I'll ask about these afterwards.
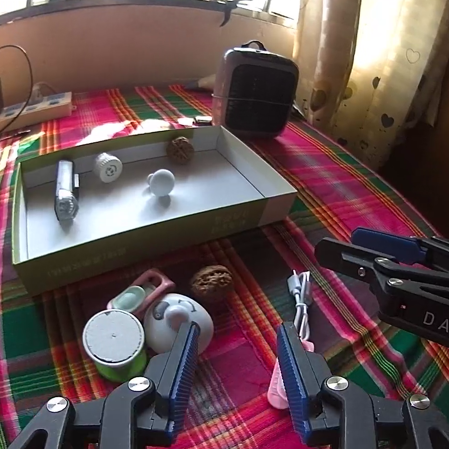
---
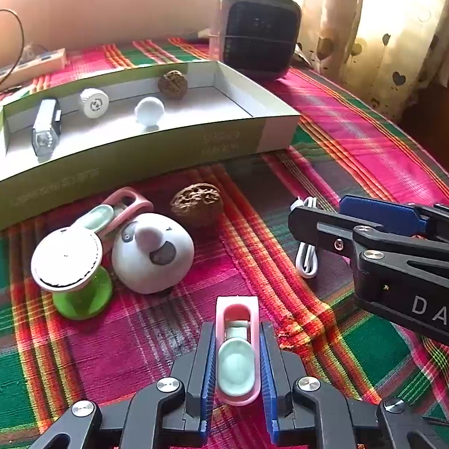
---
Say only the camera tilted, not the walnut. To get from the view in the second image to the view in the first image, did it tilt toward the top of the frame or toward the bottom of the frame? toward the top of the frame
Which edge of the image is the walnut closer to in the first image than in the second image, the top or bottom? bottom
